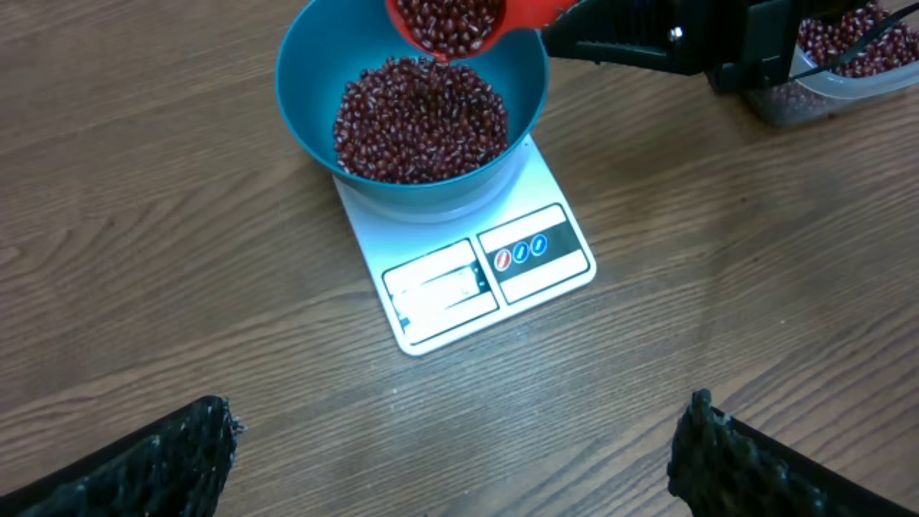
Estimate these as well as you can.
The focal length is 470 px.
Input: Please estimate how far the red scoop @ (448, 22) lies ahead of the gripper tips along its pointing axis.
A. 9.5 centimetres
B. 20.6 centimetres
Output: B.
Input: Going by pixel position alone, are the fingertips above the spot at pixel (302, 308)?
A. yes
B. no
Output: B.
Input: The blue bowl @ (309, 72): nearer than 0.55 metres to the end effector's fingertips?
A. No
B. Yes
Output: B.
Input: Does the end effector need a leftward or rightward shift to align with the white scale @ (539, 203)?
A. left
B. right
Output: B.
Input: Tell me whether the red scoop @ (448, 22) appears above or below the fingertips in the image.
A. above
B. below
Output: A.
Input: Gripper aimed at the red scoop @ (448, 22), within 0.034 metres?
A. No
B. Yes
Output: A.
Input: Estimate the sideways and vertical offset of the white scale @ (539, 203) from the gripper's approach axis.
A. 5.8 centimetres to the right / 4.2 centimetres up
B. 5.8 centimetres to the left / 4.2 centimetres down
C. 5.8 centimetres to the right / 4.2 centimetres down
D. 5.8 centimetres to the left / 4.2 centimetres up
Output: C.
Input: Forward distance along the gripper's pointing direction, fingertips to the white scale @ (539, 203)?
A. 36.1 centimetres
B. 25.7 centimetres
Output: B.
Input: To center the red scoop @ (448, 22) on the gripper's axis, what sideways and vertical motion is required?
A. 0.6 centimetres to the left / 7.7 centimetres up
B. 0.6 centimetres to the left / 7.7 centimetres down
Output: A.
